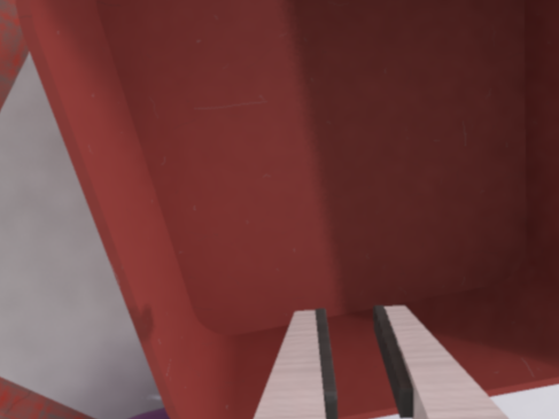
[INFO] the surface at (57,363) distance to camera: 24 cm
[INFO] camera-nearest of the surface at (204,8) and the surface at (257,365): The surface at (204,8)
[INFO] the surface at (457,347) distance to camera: 20 cm
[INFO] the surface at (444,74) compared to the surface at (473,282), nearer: The surface at (444,74)
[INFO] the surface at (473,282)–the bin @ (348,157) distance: 8 cm
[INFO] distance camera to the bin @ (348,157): 20 cm
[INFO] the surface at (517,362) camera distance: 18 cm
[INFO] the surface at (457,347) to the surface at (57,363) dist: 16 cm
